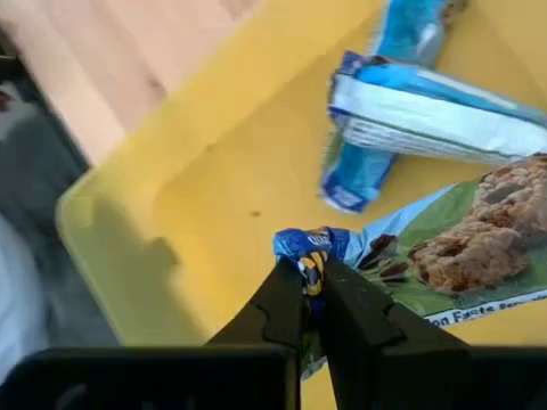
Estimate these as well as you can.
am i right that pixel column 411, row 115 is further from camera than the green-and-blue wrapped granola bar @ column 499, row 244 Yes
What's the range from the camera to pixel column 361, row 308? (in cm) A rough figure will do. 7 centimetres
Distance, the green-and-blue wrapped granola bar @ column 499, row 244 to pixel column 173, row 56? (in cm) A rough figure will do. 22 centimetres
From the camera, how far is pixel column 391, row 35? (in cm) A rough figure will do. 17 centimetres
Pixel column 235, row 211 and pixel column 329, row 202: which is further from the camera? Pixel column 235, row 211
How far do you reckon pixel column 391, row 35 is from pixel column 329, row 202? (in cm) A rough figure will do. 9 centimetres
